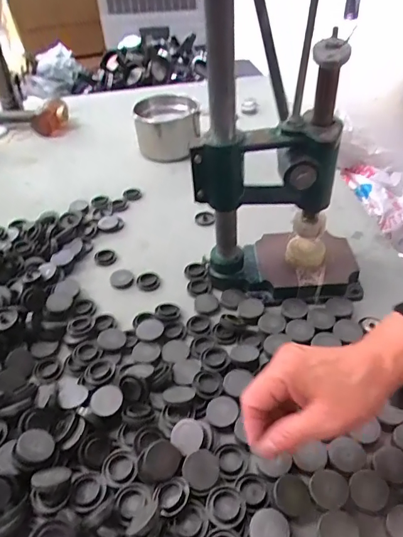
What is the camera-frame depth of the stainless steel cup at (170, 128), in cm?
86.6
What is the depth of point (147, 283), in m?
0.592
